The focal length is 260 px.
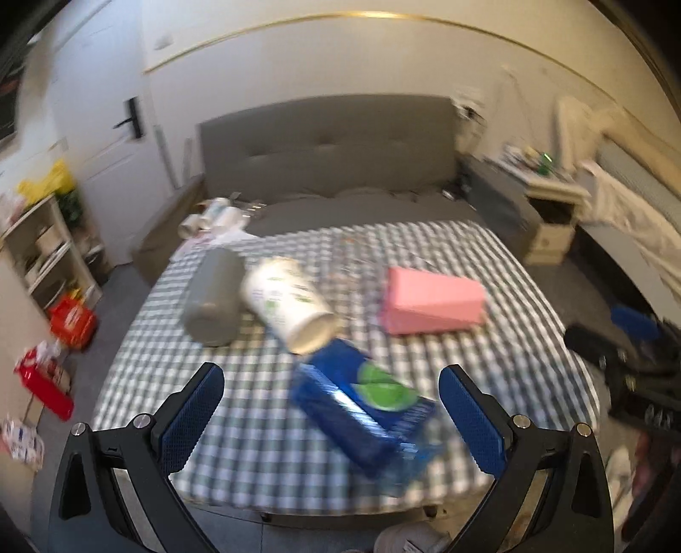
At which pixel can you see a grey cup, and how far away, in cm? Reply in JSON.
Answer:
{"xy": [214, 295], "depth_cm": 24.5}

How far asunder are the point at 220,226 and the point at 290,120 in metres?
0.529

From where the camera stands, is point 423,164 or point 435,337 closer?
point 435,337

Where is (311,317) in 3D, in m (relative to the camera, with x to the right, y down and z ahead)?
(-0.017, 0.023, 0.226)

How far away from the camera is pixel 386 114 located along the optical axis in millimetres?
884

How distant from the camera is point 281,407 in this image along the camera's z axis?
0.701ft

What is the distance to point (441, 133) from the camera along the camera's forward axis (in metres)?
0.909

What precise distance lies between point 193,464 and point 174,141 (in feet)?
4.664

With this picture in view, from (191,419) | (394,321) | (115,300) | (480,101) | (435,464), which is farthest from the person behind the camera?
(115,300)

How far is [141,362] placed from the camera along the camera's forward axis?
255 millimetres

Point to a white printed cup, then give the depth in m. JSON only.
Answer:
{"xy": [287, 310], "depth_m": 0.231}

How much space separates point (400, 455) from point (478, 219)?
3.141 ft

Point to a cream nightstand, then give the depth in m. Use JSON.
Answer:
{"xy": [549, 212], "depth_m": 0.938}

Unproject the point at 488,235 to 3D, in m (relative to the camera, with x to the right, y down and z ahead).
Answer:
(0.274, -0.099, 0.391)

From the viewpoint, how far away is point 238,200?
1085mm

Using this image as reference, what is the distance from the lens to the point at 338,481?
160 mm

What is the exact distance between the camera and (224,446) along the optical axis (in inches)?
7.27

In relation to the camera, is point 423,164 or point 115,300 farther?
point 115,300

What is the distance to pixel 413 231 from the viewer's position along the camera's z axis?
1.332ft

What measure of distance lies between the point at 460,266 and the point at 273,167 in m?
0.948

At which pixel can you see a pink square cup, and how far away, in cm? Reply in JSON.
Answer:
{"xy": [432, 306], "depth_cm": 22.4}

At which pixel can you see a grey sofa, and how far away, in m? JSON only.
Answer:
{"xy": [332, 169], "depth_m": 1.020}

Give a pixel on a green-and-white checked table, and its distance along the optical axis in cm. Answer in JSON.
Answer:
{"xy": [264, 459], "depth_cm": 17.7}
